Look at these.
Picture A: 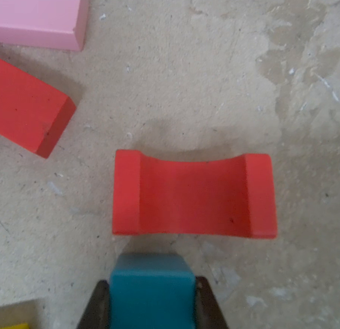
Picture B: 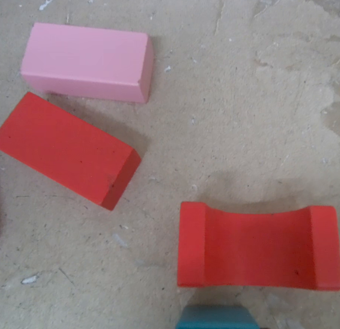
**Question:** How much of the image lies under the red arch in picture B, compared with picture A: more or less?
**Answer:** less

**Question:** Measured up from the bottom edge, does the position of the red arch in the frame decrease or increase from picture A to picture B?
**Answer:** decrease

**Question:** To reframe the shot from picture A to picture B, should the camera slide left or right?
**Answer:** left

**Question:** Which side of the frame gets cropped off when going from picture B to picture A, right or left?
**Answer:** left

